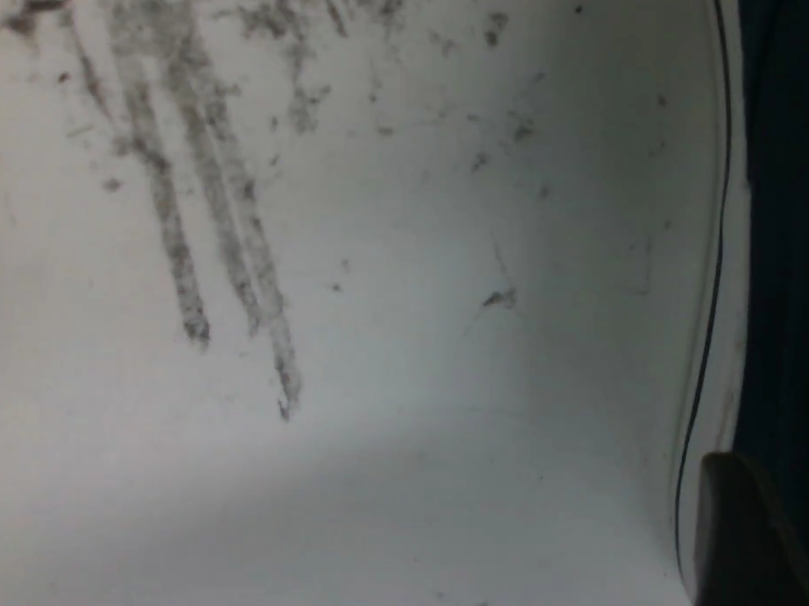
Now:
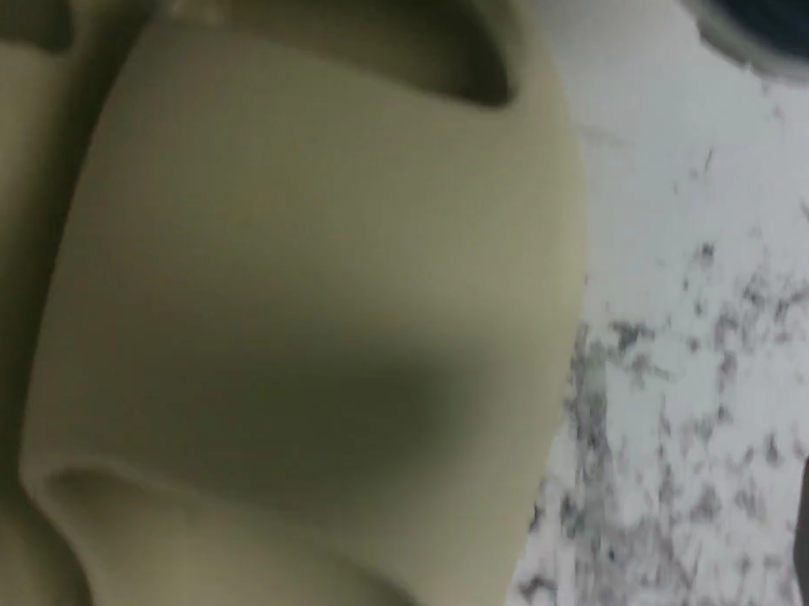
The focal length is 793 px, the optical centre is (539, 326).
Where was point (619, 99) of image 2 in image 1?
out of view
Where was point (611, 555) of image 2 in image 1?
out of view
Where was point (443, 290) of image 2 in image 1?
out of view
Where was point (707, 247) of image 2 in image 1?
out of view
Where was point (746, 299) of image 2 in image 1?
out of view
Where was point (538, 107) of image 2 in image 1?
out of view
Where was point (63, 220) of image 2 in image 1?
out of view
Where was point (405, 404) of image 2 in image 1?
out of view
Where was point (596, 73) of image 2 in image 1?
out of view
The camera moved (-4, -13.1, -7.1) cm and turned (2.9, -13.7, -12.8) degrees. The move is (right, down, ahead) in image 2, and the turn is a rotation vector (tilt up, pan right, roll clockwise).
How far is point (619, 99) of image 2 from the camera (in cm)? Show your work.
In image 1: out of view, so can't triangulate
Depth ≈ 20.4 cm
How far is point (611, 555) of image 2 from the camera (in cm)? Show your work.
In image 1: out of view, so can't triangulate
Depth ≈ 22.5 cm
